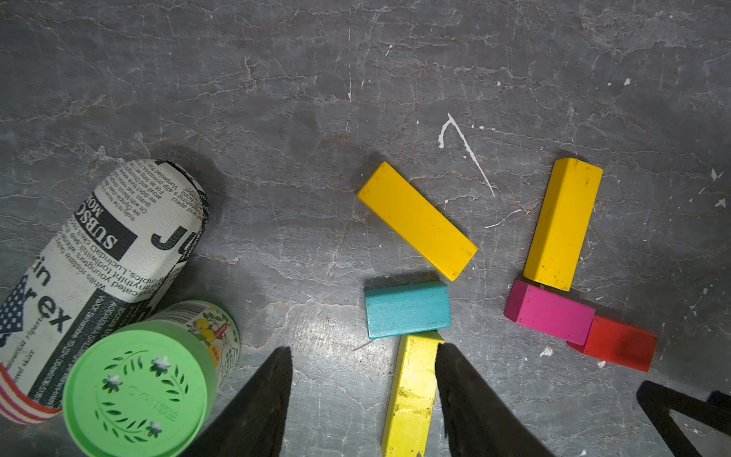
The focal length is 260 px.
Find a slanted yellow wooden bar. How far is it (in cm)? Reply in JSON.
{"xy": [417, 219], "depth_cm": 18.2}
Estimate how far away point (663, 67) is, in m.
0.214
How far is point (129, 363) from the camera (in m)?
0.130
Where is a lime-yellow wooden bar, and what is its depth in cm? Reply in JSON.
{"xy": [412, 395], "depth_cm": 18.6}
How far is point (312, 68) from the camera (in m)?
0.185
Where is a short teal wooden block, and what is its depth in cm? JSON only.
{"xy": [408, 309], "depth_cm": 18.3}
